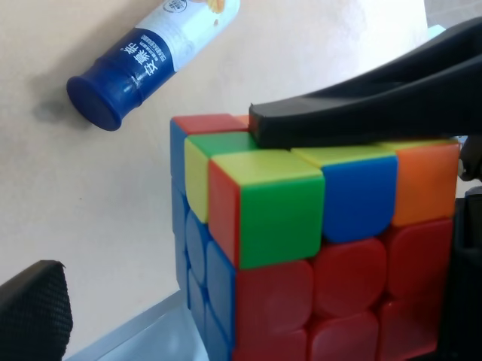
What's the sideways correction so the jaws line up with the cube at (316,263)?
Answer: Right by 13 mm.
